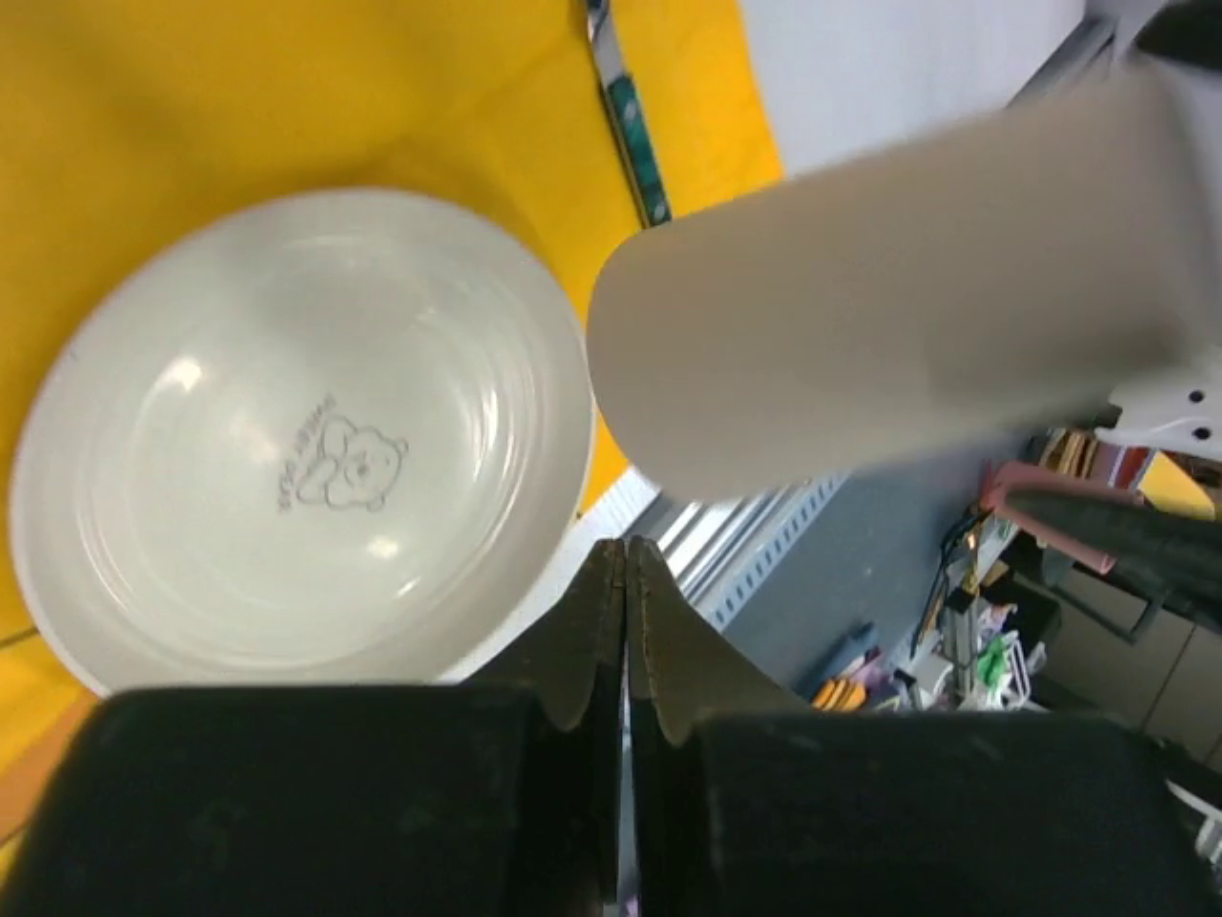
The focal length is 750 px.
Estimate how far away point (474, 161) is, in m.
0.261
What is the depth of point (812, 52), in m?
0.359
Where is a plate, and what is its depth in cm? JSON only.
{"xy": [302, 457], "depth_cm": 25.8}
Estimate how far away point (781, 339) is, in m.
0.157
